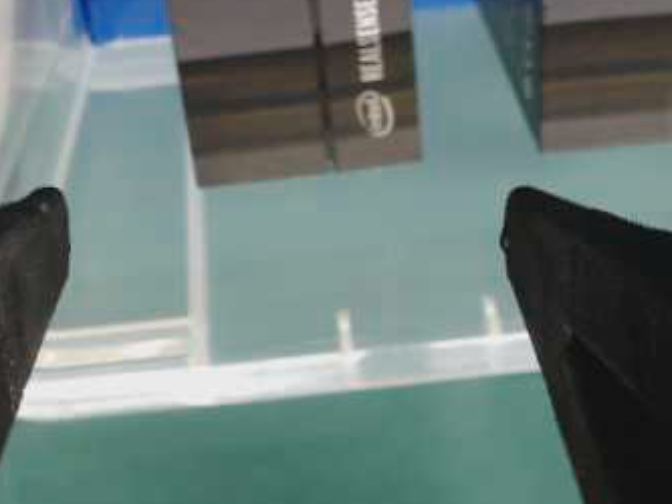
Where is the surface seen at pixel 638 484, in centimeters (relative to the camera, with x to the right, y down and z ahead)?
(3.1, 2.4, 13.4)

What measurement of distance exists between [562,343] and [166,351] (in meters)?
0.133

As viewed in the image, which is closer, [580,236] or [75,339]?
[580,236]

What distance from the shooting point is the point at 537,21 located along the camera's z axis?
0.282 metres

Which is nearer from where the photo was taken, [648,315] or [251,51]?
[648,315]

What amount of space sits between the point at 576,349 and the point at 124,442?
0.353 m

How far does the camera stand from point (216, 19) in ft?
0.896

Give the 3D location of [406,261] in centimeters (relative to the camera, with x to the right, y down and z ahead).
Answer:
(1.6, 0.2, 28.5)

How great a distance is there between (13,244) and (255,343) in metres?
0.123

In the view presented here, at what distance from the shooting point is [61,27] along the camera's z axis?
329 millimetres

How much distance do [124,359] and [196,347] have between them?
1.5cm

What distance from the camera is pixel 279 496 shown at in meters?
0.498

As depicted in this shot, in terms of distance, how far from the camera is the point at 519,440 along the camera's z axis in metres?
0.493

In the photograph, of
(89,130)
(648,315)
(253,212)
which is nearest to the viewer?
(648,315)

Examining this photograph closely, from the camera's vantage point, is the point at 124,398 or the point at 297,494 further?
the point at 297,494

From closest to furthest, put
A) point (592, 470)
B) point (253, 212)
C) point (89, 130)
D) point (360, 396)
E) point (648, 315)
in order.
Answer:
point (648, 315) → point (592, 470) → point (253, 212) → point (89, 130) → point (360, 396)

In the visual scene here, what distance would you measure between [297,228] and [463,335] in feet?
0.168

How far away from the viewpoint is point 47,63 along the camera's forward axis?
313 mm

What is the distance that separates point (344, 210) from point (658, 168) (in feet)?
0.245

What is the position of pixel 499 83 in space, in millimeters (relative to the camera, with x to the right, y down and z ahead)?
(43, -44, 340)

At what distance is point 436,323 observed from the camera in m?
0.269

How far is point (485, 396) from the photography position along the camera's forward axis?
0.480 meters

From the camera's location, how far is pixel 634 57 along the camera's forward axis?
28.6 cm
